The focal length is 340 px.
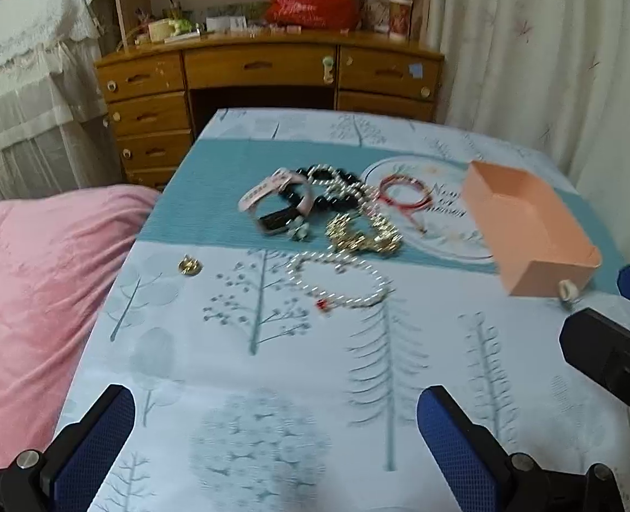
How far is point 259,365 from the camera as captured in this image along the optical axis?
0.226m

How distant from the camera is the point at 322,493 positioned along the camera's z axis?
6.54 inches

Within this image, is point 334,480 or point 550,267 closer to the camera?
point 334,480

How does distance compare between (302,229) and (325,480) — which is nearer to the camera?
(325,480)

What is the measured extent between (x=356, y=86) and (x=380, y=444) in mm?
1059

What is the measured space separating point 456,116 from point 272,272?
0.903 meters

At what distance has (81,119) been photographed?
0.973 meters

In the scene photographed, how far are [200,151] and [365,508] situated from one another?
0.459 metres

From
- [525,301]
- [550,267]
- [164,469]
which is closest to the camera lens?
[164,469]

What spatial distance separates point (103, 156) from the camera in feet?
3.731

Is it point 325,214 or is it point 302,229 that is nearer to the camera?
point 302,229

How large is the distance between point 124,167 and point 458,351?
1.363 m

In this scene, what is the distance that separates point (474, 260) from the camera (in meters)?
0.317

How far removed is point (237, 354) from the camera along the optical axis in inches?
9.10

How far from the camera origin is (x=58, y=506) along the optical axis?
4.4cm

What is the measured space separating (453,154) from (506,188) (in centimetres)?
11.4

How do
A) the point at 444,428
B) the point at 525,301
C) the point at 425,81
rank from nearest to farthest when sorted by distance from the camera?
1. the point at 444,428
2. the point at 525,301
3. the point at 425,81

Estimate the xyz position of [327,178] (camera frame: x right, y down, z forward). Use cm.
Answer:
(1.6, -9.2, 39.0)

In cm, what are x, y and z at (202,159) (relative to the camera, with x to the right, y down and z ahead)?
(-14.8, -13.4, 42.7)

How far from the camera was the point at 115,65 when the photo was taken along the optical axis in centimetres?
87.9

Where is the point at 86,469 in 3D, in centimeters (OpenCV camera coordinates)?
(-5.9, 5.6, 6.0)

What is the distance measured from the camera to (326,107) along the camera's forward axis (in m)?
1.070

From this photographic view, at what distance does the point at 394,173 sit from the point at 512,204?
0.558ft
